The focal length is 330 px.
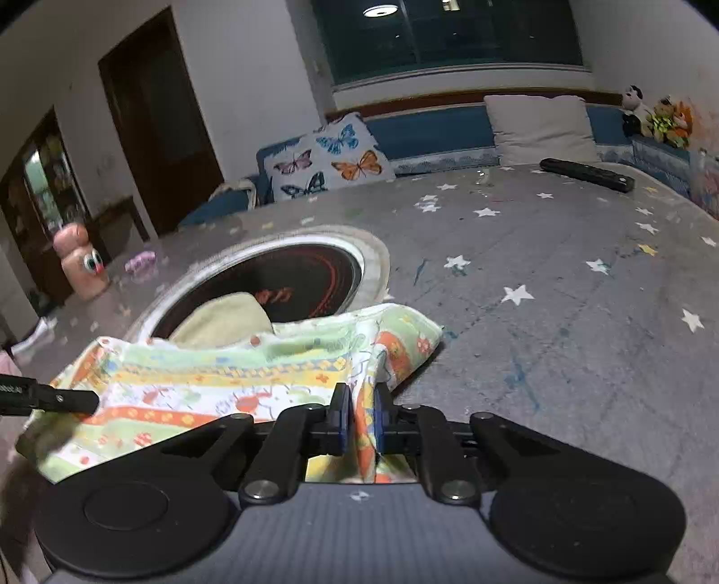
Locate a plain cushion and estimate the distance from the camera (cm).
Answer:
[539,130], 135.1 cm

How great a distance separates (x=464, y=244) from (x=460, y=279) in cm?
6.3

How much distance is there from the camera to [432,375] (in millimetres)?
182

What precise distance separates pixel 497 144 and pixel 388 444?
1846 millimetres

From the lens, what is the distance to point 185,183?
2335 mm

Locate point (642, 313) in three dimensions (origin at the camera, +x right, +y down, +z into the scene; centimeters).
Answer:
(19.6, 0.2, 17.0)

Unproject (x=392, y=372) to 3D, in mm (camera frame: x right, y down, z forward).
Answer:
(15, 30, 160)

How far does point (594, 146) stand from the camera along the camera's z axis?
1.29m

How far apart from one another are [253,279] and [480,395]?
279 mm

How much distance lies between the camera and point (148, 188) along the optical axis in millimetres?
2278

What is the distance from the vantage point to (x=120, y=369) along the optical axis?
0.737ft

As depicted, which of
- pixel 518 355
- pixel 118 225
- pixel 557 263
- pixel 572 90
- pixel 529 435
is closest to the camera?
pixel 529 435

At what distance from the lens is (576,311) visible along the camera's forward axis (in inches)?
7.55

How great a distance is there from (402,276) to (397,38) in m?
2.66

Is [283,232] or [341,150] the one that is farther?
[341,150]

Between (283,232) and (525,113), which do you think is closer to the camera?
(283,232)

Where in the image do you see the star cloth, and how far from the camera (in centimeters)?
[562, 292], 21.2 centimeters

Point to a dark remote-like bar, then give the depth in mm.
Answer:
(589, 175), 378 mm

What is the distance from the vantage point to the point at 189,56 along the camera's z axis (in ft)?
5.02

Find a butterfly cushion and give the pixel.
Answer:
(328, 157)

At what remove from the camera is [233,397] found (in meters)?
0.18
